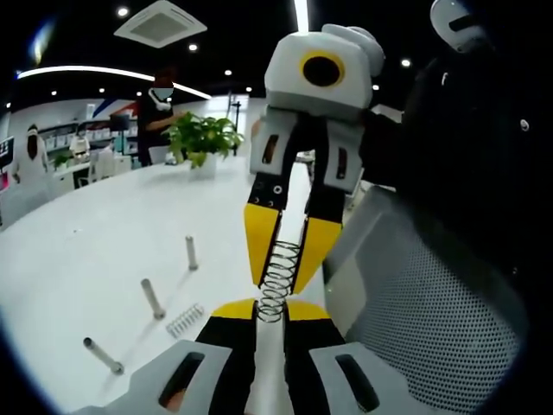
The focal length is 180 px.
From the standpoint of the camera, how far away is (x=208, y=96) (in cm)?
429.0

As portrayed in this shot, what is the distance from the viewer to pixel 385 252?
203mm

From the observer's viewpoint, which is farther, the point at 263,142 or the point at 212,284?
the point at 212,284

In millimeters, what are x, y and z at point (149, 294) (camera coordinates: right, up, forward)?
(-132, -84, 146)

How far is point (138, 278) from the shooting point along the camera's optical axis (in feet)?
0.680

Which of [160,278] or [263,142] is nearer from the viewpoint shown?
[263,142]

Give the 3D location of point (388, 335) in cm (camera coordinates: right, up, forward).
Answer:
(11.9, -12.7, 13.3)

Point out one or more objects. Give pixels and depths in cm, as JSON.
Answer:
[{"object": "loose spring", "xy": [184, 320], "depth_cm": 16.7}]

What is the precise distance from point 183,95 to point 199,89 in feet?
1.997

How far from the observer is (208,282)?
0.238 meters

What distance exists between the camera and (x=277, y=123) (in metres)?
0.125

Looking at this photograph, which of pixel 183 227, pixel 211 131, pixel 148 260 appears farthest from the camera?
pixel 211 131

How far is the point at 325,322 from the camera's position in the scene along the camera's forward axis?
0.243 ft

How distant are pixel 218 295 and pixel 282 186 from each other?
0.183 meters

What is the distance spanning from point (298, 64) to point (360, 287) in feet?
0.835

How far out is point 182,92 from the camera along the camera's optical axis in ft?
13.093

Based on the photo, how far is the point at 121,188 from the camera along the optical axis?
59.9 cm

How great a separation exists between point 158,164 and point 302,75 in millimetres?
1546
